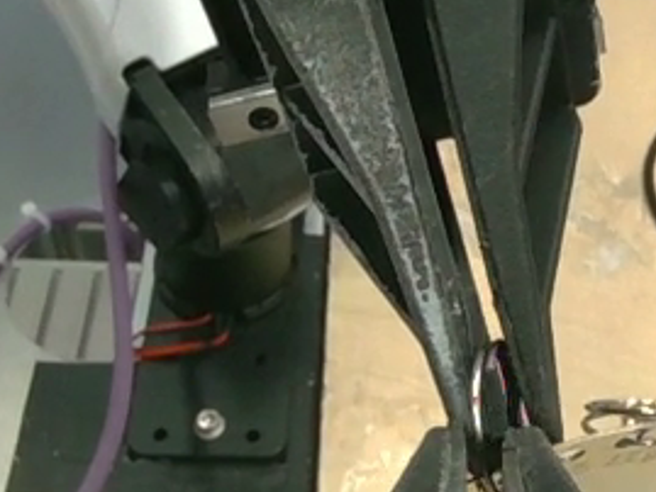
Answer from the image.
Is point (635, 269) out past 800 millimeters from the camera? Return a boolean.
false
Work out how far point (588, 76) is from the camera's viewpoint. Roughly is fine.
about 206 millimeters
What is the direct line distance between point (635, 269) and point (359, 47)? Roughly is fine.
about 438 millimeters
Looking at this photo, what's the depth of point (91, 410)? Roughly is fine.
about 503 millimeters
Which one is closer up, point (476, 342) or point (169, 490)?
point (476, 342)
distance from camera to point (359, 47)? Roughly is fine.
about 154 millimeters
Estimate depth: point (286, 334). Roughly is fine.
about 522 millimeters
